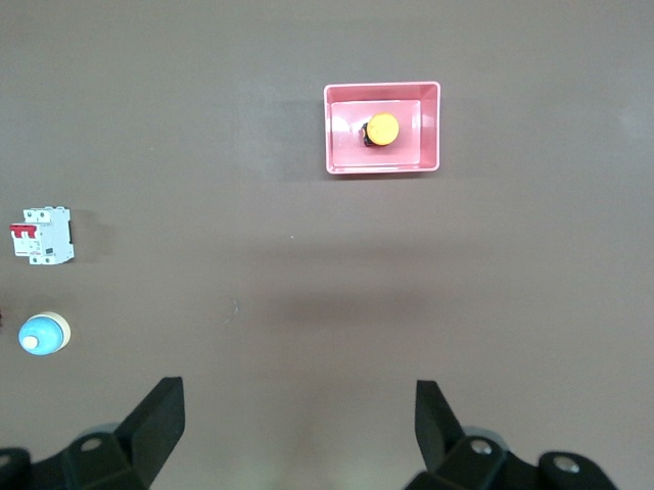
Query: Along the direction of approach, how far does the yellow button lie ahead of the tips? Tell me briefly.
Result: The yellow button: 0.342 m.
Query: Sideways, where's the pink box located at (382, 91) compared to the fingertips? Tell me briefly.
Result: 0.084 m to the right.
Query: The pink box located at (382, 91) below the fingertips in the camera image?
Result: No.
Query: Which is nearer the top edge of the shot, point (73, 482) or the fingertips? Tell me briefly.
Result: The fingertips are closer to the top edge than point (73, 482).
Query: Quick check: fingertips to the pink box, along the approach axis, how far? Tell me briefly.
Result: 0.377 m ahead.
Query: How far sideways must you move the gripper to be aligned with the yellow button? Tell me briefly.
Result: 0.079 m to the right, approximately.
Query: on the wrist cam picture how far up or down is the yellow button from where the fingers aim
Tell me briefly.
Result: Estimate: 0.167 m up.
